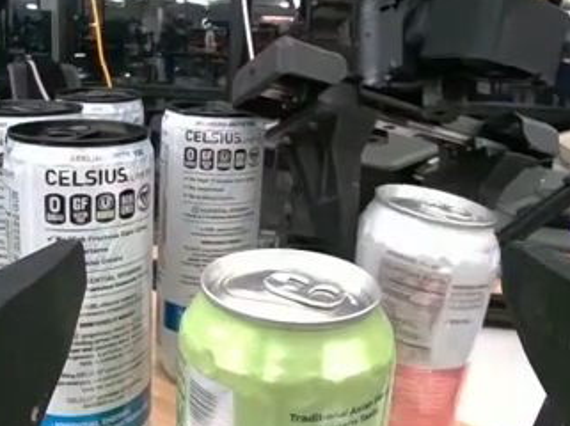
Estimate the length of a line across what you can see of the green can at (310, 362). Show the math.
Physical span ≈ 6.0 cm
Opposite edges: (178, 362), (393, 362)
Apparent span = 393 - 178 = 215 px
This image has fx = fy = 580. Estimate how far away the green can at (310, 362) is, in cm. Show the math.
Distance from the camera = focal length × physical span / apparent span = 580 × 6.0 / 215 = 16.2 cm
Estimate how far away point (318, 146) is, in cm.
27.1
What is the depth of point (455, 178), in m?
0.31
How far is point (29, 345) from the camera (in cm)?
8.5
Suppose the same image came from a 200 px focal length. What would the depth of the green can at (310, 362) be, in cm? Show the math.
Distance from the camera = focal length × physical span / apparent span = 200 × 6.0 / 215 = 5.6 cm
